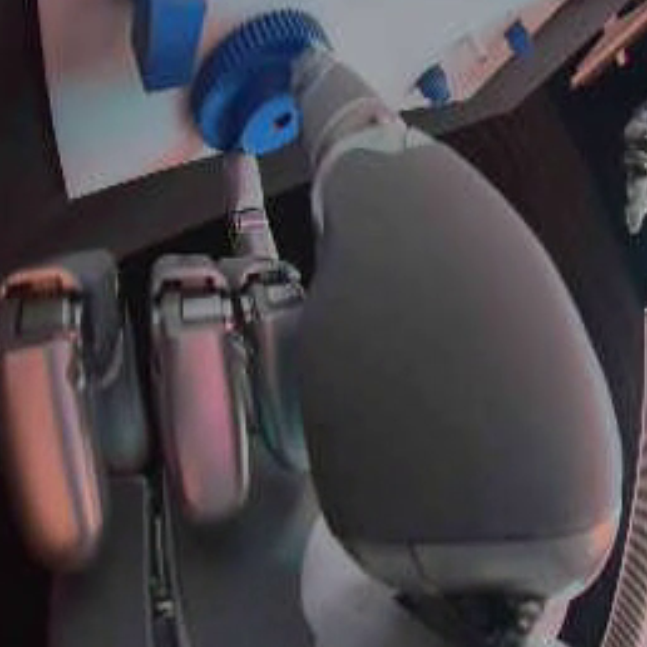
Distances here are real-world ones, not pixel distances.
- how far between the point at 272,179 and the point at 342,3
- Roughly 15.2 centimeters.
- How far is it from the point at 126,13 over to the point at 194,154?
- Roughly 8.2 centimeters.
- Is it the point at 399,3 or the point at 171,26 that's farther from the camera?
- The point at 399,3.
